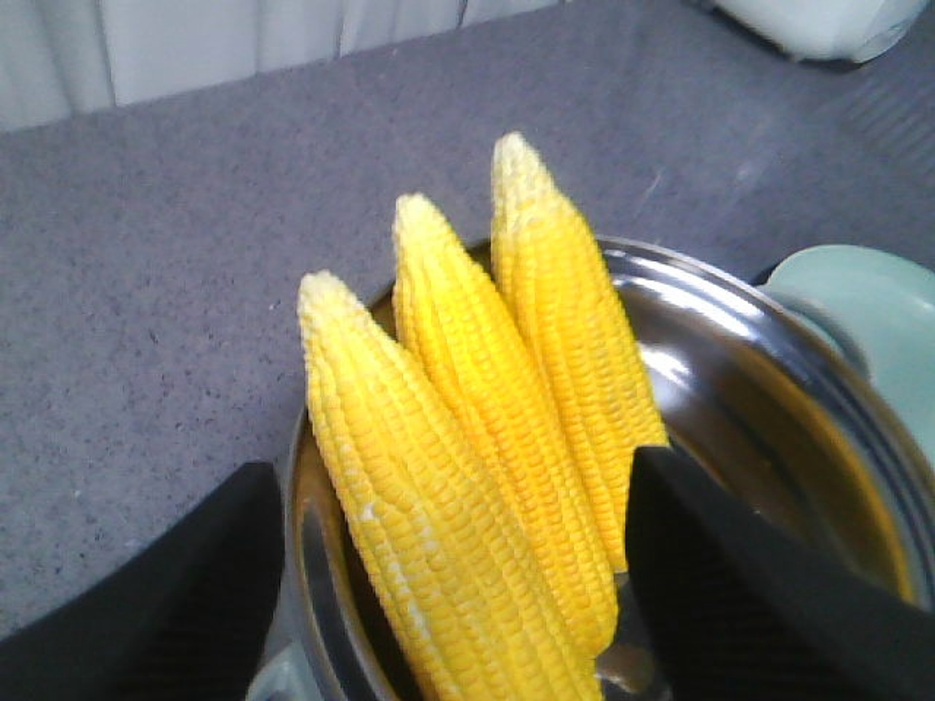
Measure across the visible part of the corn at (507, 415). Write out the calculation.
True span ≈ 16.2 cm
Edge pixels: (394, 223), (616, 600)
Span in pixels = √((616 - 394)² + (600 - 223)²) = 438 px
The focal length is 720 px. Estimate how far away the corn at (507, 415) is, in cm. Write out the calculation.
Depth = focal length × true span / span in pixels = 720 × 16.2 / 438 = 26.6 cm
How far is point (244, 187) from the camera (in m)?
0.476
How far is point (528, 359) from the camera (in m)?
0.262
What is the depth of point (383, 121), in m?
0.547
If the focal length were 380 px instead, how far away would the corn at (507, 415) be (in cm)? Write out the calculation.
Depth = focal length × true span / span in pixels = 380 × 16.2 / 438 = 14.1 cm
